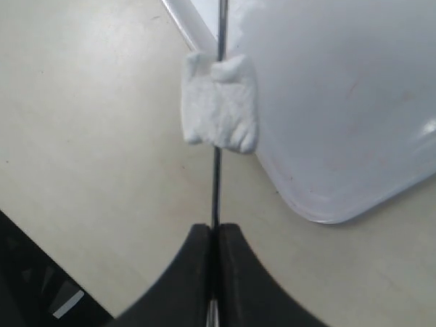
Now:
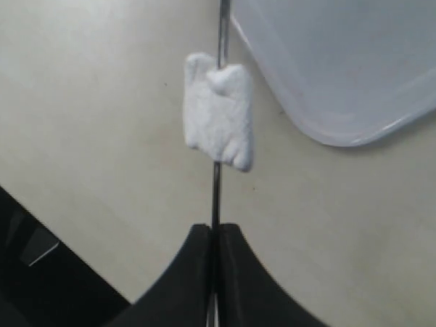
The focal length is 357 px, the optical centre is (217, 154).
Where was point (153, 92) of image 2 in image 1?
[171, 173]
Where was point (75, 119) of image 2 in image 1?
[106, 194]
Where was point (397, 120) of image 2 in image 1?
[367, 203]
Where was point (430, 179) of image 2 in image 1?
[397, 251]
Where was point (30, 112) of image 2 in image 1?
[69, 187]
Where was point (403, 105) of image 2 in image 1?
[372, 191]
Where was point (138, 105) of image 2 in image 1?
[159, 184]
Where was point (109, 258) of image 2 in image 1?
hidden
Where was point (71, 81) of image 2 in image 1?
[104, 163]
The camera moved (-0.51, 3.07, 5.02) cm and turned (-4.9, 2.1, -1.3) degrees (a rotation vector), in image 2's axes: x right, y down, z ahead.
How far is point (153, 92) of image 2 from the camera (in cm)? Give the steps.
In image 1: (171, 173)
Lens distortion: small
Corrected for the turn = (171, 173) rotated by (4.9, -2.1, 1.3) degrees = (158, 141)
Shift in y = 141 - 92 = 49 px
Pixels from centre = 141 - 154 = -13 px
Depth = (focal length * move down - pixels from centre * move ahead) / shift = (357 * 3.07 - (-13) * 5.02) / 49 = (1095.99 - (-65.26)) / 49 = 1161.25 / 49 = 23.7 cm
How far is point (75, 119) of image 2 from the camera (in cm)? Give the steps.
In image 1: (106, 194)
Lens distortion: small
Corrected for the turn = (106, 194) rotated by (4.9, -2.1, 1.3) degrees = (92, 161)
Shift in y = 161 - 119 = 42 px
Pixels from centre = 161 - 154 = 7 px
Depth = (focal length * move down - pixels from centre * move ahead) / shift = (357 * 3.07 - 7 * 5.02) / 42 = (1095.99 - 35.14) / 42 = 1060.85 / 42 = 25.3 cm
